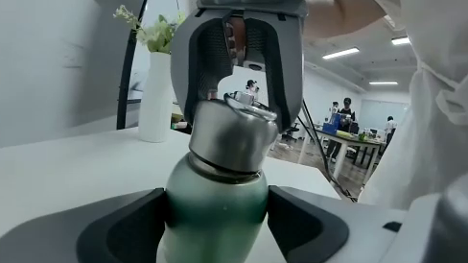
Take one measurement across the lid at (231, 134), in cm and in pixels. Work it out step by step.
True size ≈ 3.9 cm
Opposite edges: (219, 166), (243, 104)
Apparent size = √((243 − 219)² + (166 − 104)²) = 66 px
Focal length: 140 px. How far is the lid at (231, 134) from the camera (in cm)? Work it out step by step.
Depth = focal length × true size ÷ apparent size = 140 × 3.9 ÷ 66 = 8.3 cm
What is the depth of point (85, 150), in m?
0.233
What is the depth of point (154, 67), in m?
0.360
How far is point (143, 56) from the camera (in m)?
0.664
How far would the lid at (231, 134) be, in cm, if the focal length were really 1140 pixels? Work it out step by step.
Depth = focal length × true size ÷ apparent size = 1140 × 3.9 ÷ 66 = 67.4 cm
